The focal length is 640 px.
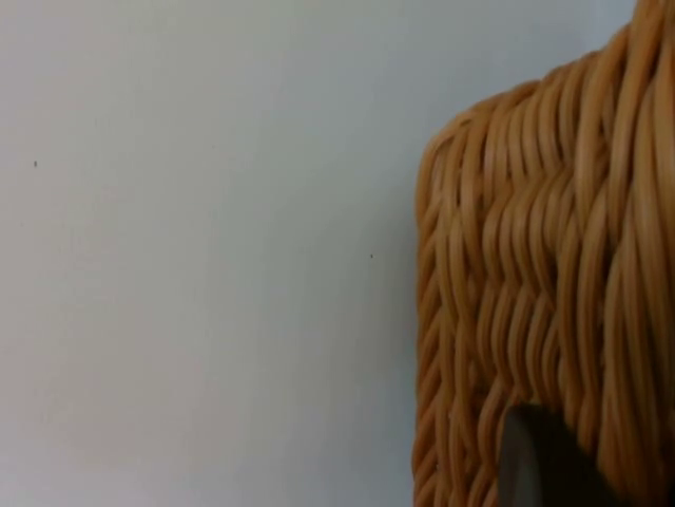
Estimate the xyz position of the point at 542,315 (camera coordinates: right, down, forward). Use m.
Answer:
(0.037, 0.009, 0.120)

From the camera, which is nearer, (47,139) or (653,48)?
(653,48)

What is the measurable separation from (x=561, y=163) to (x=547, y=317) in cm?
3.0

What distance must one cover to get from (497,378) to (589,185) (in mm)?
45

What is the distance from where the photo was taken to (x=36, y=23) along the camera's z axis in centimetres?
17.0

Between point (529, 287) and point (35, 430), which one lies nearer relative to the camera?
point (529, 287)

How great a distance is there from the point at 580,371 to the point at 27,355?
0.143m

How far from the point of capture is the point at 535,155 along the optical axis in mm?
131

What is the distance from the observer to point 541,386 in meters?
0.119

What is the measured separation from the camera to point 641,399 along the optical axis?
9.7cm

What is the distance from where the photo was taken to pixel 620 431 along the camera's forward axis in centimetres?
9.8

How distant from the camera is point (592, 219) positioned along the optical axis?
0.345 feet

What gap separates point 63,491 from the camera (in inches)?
7.31

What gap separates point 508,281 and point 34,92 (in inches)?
5.14

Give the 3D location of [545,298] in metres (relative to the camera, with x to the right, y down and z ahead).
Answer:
(0.037, 0.006, 0.119)

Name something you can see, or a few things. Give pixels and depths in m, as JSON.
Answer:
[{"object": "woven wall", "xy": [548, 296], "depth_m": 0.118}]

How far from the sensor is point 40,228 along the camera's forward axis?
0.175 meters

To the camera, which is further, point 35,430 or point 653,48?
point 35,430
